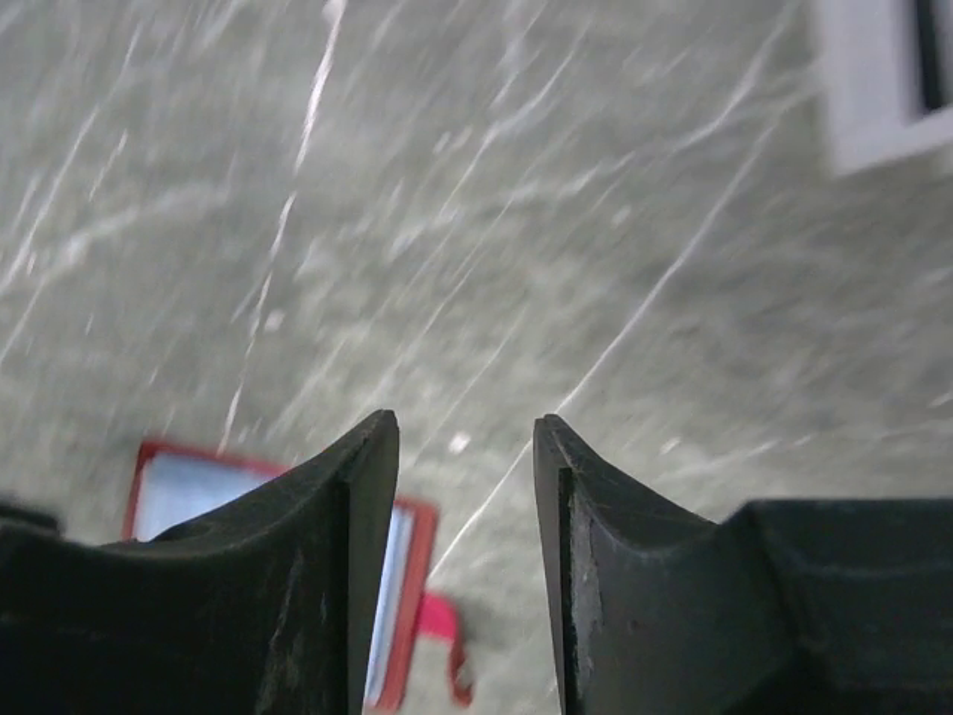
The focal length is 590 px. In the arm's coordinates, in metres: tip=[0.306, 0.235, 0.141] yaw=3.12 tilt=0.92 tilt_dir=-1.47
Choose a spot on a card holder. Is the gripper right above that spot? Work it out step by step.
Card holder: pixel (194, 484)
Spot straight below the gripper: (523, 395)
Gap right in the picture: about -0.164 m
Gap up in the picture: about -0.047 m
Picture right, in the arm's axes = (cos(yaw), sin(yaw)) = (cos(3.12), sin(3.12)) = (-1.000, 0.022)
Picture up, in the arm's axes = (-sin(yaw), cos(yaw)) = (-0.022, -1.000)
Move = gap right * picture right + gap up * picture up = -0.164 * (-1.000, 0.022) + (-0.047) * (-0.022, -1.000) = (0.165, 0.043) m
New position = tip + move = (0.306, 0.235) + (0.165, 0.043) = (0.471, 0.278) m
Distance to move = sqrt(0.165^2 + 0.043^2) = 0.171 m
Lined up (within 0.02 m)? 0.171 >= 0.02, so no
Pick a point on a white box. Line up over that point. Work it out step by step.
White box: pixel (879, 75)
Spot straight below the gripper: (523, 395)
Gap right in the picture: about 0.146 m
Gap up in the picture: about 0.133 m
Picture right, in the arm's axes = (cos(yaw), sin(yaw)) = (cos(3.12), sin(3.12)) = (-1.000, 0.022)
Picture up, in the arm's axes = (-sin(yaw), cos(yaw)) = (-0.022, -1.000)
Move = gap right * picture right + gap up * picture up = 0.146 * (-1.000, 0.022) + 0.133 * (-0.022, -1.000) = (-0.149, -0.130) m
New position = tip + move = (0.306, 0.235) + (-0.149, -0.130) = (0.157, 0.105) m
Distance to move = sqrt((-0.149)^2 + (-0.130)^2) = 0.198 m
Lined up to begin with (within 0.02 m)? 0.198 >= 0.02, so no
